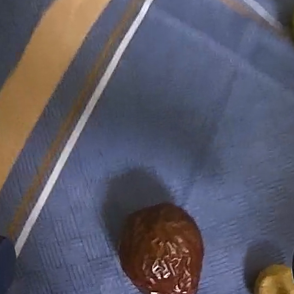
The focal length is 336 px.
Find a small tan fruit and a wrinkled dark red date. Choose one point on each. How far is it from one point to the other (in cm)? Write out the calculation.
Small tan fruit: pixel (277, 288), depth ≈ 13.1 cm
Wrinkled dark red date: pixel (162, 262), depth ≈ 11.9 cm
Gap across the image ≈ 5.6 cm
Depth gap = 13.1 - 11.9 = 1.2 cm
Total distance = √(gap across the image² + depth gap²) = √(5.6² + 1.2²) = 5.7 cm
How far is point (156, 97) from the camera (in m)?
0.158
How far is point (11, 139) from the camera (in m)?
0.144
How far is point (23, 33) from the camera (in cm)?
15.7
